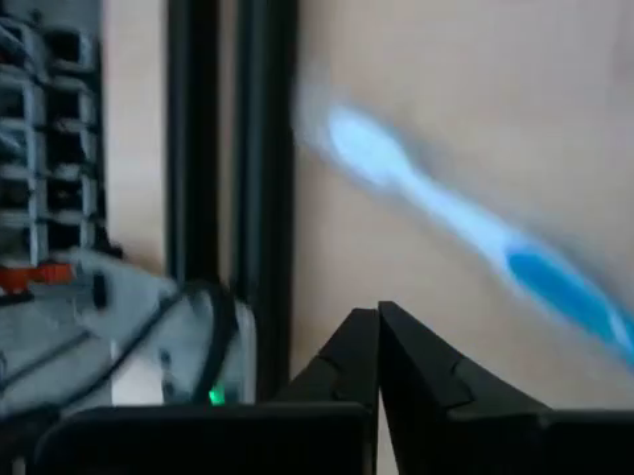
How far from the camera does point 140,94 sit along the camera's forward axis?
29.5 cm

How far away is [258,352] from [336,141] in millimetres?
103

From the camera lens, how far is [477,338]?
0.481 feet

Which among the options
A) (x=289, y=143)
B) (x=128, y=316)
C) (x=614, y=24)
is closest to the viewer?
(x=614, y=24)

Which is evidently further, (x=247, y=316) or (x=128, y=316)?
(x=128, y=316)

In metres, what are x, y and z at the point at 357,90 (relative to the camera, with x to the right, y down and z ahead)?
(0.016, -0.059, 0.172)

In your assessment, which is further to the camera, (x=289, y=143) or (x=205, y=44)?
(x=205, y=44)

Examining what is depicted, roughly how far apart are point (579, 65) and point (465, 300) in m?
0.081

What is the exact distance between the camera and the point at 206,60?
23.0 cm

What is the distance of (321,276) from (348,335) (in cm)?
10.9

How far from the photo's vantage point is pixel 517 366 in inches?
5.44

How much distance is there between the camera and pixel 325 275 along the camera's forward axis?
7.54 inches

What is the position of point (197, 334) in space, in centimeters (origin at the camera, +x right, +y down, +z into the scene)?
(-6.0, 4.9, 21.7)

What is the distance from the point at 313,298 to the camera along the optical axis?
0.647ft

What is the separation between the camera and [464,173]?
5.70 inches

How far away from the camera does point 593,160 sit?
119mm

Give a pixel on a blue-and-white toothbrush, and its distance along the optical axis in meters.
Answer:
[509, 257], 0.137 meters

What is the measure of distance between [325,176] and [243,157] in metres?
0.040
